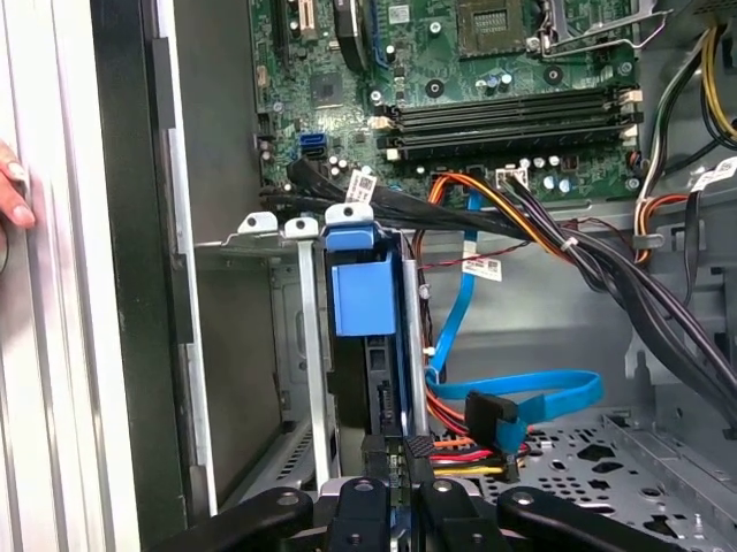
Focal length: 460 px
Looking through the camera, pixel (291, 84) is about 31 centimetres away.
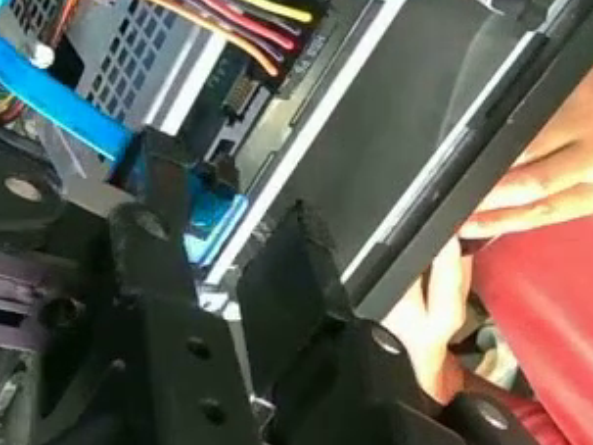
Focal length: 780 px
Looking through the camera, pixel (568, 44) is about 23 centimetres away.
